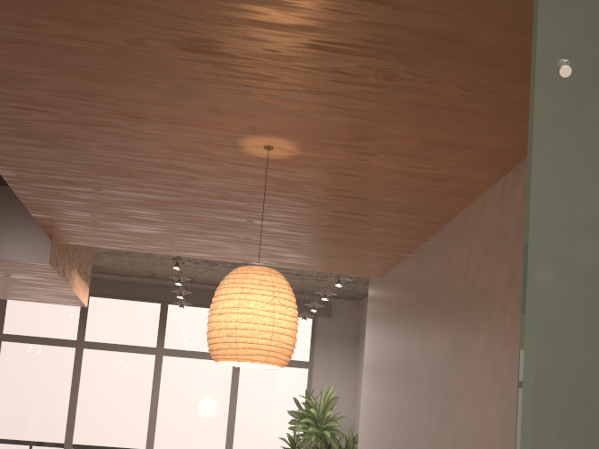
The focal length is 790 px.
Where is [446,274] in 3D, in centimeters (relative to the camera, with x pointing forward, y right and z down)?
(464, 87, 29)

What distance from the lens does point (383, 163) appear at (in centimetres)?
389

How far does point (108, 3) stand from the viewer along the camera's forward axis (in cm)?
270

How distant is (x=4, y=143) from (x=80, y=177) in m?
0.52

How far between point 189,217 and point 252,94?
2003mm

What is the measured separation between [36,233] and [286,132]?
325 cm

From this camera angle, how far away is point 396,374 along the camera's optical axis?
5.52 meters

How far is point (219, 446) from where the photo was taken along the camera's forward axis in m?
10.1

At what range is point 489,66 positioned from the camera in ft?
9.39

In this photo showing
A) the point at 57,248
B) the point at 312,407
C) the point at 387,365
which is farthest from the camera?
the point at 312,407

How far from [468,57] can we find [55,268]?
4446mm

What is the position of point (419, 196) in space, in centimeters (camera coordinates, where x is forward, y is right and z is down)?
(432, 65, -15)

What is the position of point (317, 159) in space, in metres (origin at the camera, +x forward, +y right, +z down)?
(3.91, 0.09, -0.31)

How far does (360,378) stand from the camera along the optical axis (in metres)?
10.3

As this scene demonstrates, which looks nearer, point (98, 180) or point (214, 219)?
point (98, 180)

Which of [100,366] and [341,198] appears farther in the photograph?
[100,366]

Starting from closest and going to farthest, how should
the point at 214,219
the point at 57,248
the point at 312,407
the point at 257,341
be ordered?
1. the point at 257,341
2. the point at 214,219
3. the point at 57,248
4. the point at 312,407

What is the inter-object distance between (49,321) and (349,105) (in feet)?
26.2

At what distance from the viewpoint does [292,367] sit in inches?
415

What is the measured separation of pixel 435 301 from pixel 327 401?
440cm

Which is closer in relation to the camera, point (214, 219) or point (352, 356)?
point (214, 219)

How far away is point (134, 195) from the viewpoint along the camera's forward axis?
15.6 ft

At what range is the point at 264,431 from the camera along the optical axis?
10.3 meters
